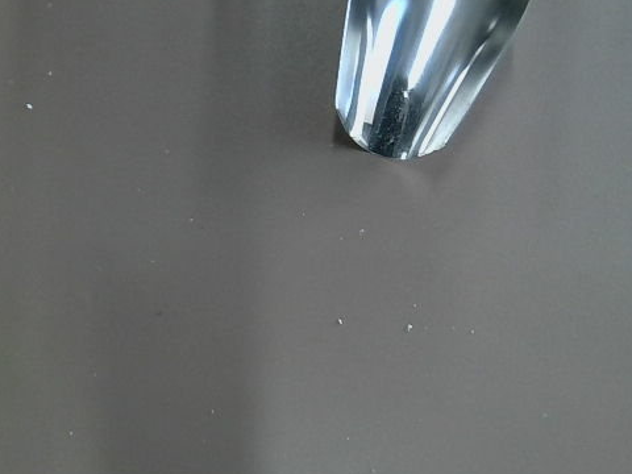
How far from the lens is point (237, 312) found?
35.8 centimetres

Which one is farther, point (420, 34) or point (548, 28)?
point (548, 28)

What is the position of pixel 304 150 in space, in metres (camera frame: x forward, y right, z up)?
(0.364, -0.007, 0.052)

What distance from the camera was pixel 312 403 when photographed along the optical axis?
35.6cm

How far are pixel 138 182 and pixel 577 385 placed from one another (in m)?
0.28

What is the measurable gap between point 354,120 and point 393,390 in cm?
15.8

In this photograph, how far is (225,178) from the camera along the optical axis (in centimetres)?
36.3

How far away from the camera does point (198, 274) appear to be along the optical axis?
1.180ft

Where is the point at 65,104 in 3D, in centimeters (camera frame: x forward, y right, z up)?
(36.5, -15.1, 8.0)

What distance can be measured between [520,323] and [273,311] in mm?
146

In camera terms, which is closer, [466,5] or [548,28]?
[466,5]

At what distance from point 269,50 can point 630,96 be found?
8.60 inches

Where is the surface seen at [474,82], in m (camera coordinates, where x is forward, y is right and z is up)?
(0.344, 0.089, 0.087)

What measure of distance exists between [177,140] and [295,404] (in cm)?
17.2

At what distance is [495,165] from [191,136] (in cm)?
18.3

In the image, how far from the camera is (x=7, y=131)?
1.194ft

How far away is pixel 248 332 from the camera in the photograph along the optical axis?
0.36 metres

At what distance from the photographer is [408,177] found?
36.4 cm

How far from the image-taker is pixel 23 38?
1.206 feet

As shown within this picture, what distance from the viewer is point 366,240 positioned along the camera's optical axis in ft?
1.19
